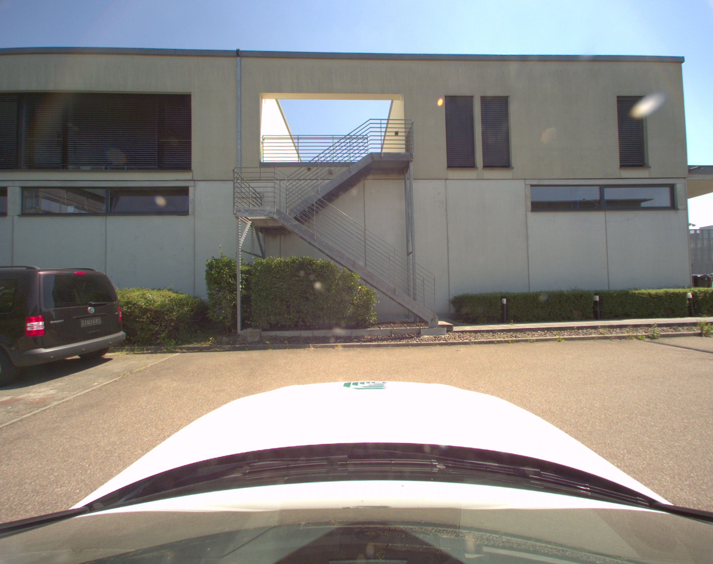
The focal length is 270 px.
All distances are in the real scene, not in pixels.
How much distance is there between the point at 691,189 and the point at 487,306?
36.0 feet

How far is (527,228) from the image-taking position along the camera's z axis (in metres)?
9.45

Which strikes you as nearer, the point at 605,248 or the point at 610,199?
the point at 605,248

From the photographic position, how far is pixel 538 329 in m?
7.07

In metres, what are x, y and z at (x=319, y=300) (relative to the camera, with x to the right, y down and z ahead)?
(-1.07, 0.51, 6.82)

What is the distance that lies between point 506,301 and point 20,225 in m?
15.9

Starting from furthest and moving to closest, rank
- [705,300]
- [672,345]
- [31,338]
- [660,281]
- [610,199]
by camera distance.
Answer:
[610,199] → [660,281] → [705,300] → [672,345] → [31,338]

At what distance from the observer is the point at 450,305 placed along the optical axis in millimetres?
9284

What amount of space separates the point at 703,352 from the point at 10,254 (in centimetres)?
1848

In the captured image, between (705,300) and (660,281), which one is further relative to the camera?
(660,281)

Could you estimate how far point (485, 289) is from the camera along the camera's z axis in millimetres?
9351

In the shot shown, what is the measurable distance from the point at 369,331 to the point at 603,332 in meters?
5.87

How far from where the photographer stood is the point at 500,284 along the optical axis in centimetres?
937

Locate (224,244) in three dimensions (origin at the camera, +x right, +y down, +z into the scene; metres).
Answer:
(-4.62, -1.18, 9.02)

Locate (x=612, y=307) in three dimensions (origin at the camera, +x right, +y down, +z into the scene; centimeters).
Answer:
(773, 82, 822)

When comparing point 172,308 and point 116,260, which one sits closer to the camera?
point 172,308

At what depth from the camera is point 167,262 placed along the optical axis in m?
8.92

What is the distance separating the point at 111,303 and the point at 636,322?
12.5 meters

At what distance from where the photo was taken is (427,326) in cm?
698

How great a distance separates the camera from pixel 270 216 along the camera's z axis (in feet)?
22.4

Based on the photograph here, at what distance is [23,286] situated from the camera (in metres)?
4.10

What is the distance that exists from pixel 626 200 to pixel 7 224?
23143 millimetres

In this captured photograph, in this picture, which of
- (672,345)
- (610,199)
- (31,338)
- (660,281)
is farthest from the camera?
(610,199)
